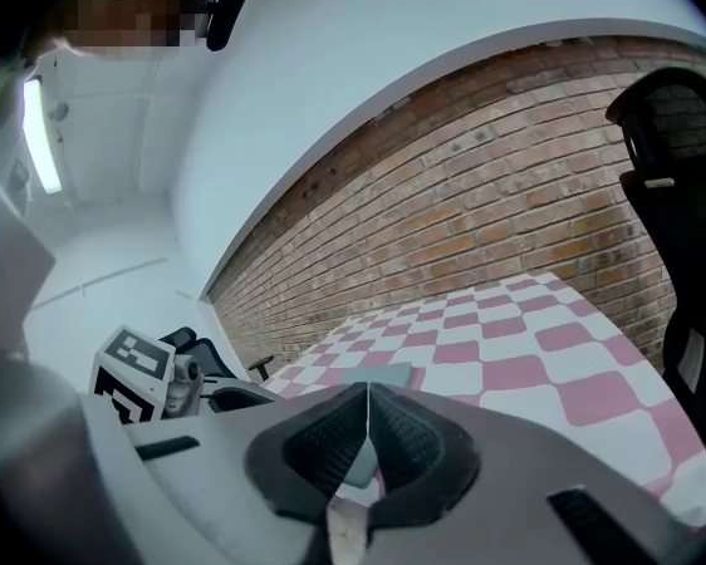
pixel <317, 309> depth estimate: 1.028 m.
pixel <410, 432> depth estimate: 0.062 m.
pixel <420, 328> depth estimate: 0.462 m.
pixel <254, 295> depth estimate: 1.419 m.
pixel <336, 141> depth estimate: 0.614 m.
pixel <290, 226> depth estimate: 0.965 m.
